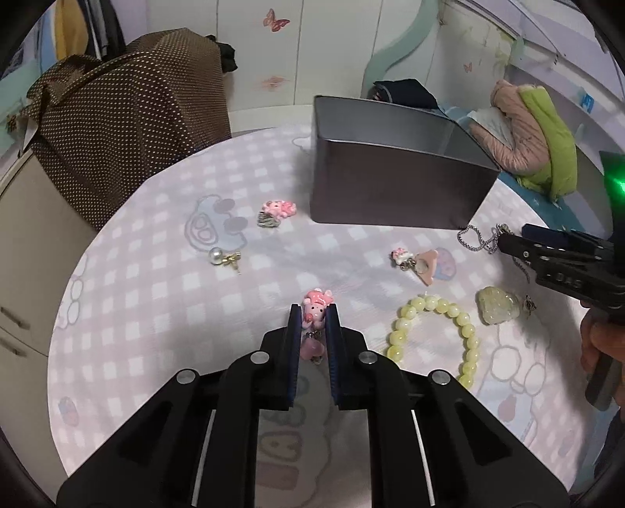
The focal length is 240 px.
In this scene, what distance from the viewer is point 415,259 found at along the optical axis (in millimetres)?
156

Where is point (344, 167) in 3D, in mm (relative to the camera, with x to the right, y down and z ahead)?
(19, -51, 138)

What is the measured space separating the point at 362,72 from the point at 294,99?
0.408 m

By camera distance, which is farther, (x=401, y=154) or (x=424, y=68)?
(x=424, y=68)

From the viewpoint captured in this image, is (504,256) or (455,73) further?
(455,73)

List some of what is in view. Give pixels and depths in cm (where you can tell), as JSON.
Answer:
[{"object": "checked round table", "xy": [156, 297], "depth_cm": 13.2}, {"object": "brown dotted bag", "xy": [125, 117]}, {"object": "yellow bead bracelet", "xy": [438, 336]}, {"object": "tag", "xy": [418, 264], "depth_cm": 15.5}, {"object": "pale green stone pendant", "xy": [498, 307], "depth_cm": 13.4}, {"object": "grey open box", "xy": [391, 184], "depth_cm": 14.8}]

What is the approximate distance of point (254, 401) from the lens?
0.203 feet

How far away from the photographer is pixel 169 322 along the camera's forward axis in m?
0.123

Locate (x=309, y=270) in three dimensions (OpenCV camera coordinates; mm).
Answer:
(-2, 12, 153)

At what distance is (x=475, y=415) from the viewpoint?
0.148 ft

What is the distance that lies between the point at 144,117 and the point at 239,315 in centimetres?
51.1

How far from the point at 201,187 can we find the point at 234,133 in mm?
855

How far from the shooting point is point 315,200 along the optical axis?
0.538 ft

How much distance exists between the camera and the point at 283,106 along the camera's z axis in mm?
1100

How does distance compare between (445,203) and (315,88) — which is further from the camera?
(315,88)

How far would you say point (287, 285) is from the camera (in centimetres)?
14.6

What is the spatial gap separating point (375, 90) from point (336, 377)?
131.7cm

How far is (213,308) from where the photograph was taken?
0.132 meters
